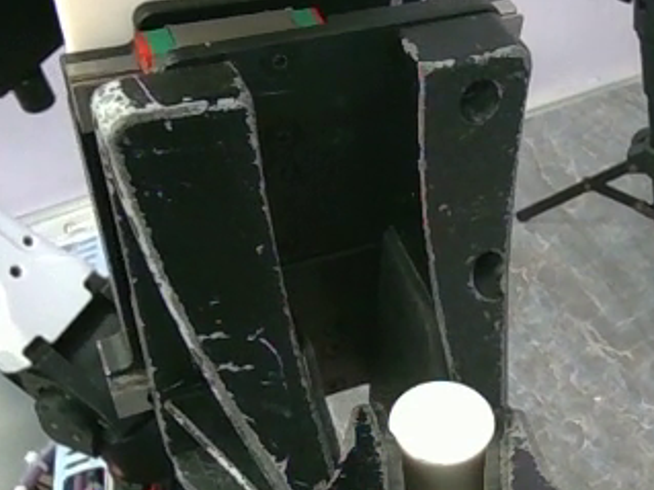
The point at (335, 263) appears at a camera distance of 17.9 cm.
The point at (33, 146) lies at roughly 80.2 cm from the camera.
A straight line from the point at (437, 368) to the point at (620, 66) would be 72.7 cm long.
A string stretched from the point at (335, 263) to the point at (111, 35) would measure 5.8 cm.
